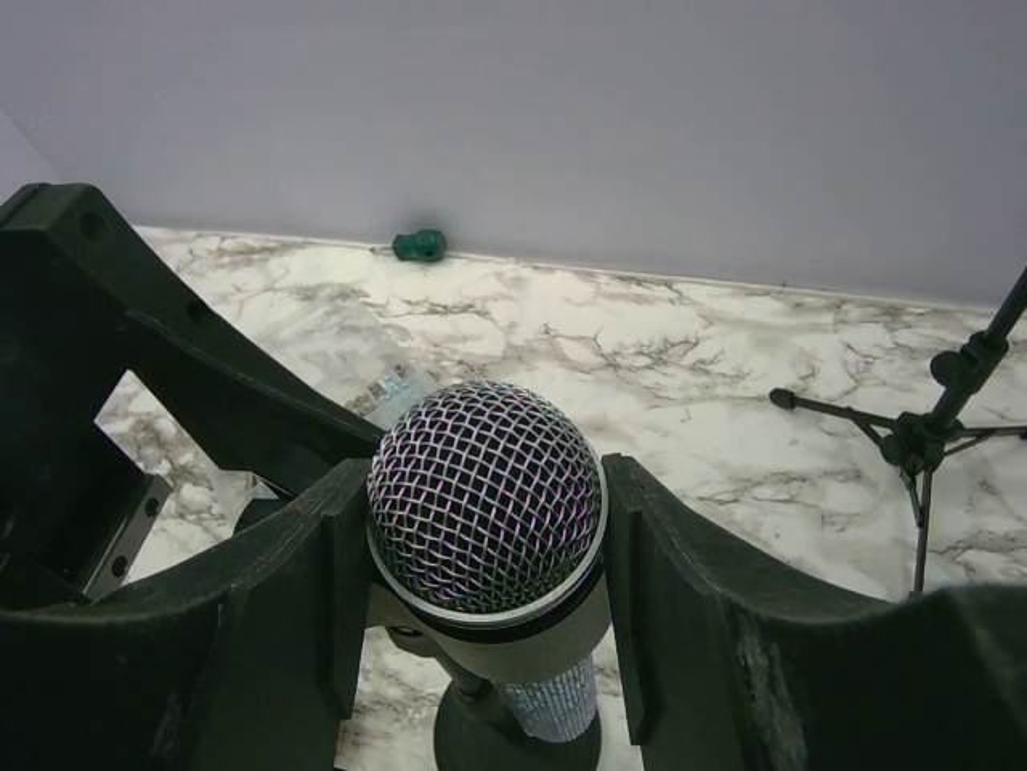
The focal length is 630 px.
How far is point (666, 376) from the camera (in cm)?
56.7
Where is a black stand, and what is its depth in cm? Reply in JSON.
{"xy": [915, 448], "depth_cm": 42.4}
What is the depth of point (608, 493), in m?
0.130
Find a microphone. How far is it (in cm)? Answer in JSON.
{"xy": [487, 485], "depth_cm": 11.1}
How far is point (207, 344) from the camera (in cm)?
17.2
